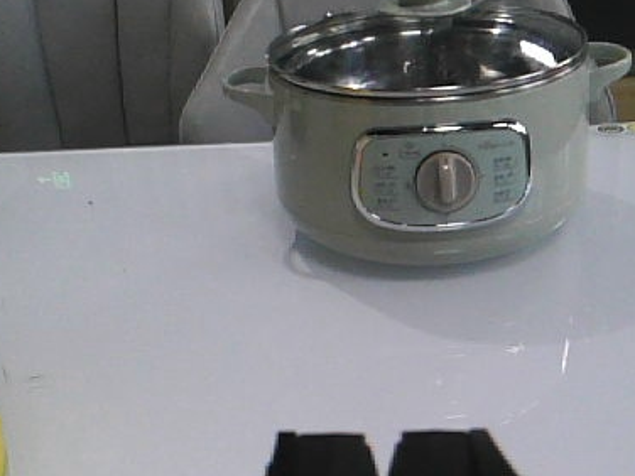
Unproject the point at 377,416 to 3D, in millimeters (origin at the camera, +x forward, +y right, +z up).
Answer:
(471, 34, -102)

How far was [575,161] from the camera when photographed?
59.4 centimetres

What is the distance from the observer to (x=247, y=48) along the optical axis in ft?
3.233

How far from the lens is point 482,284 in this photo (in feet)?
1.937

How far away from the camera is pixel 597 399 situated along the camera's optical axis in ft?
1.518

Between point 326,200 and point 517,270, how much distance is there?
0.150 m

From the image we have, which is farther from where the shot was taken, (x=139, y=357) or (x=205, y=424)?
(x=139, y=357)

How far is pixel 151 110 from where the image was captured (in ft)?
5.074

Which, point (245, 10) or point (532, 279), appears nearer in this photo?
point (532, 279)

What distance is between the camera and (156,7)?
1488 mm

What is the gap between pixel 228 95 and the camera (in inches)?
25.27

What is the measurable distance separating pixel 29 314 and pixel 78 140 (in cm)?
106.8

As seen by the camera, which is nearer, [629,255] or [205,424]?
[205,424]

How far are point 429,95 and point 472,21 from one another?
0.116m

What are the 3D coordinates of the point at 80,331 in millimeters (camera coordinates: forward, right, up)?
(584, -162, -65)

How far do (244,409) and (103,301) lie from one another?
17.9 cm

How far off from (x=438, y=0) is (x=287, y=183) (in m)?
0.172

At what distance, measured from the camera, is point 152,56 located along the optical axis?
151.0cm

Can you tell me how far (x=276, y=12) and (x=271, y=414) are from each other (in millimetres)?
637

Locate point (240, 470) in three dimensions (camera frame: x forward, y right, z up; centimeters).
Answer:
(44.6, -4.1, -12.5)

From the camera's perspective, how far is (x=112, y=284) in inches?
25.25

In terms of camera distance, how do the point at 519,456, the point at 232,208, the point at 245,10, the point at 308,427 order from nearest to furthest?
1. the point at 519,456
2. the point at 308,427
3. the point at 232,208
4. the point at 245,10

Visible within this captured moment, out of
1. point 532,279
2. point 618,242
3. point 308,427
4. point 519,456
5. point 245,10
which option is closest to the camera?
point 519,456
